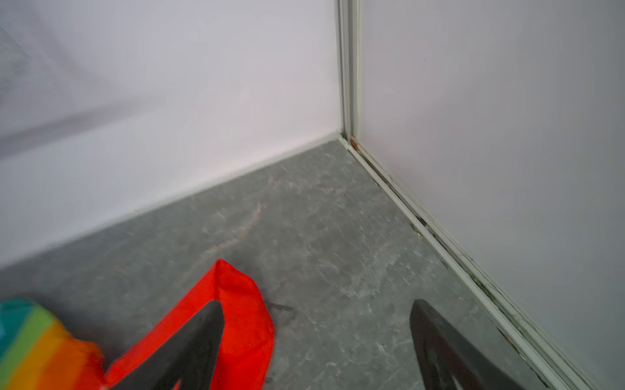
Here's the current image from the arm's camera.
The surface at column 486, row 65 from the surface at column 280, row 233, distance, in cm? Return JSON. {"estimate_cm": 33}
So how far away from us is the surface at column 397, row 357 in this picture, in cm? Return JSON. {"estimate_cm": 25}
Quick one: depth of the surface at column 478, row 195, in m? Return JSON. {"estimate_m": 0.27}
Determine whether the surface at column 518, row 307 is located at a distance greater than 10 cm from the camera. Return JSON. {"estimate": true}
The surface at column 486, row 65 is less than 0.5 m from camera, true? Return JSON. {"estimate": true}
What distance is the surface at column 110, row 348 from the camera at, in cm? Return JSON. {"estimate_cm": 29}
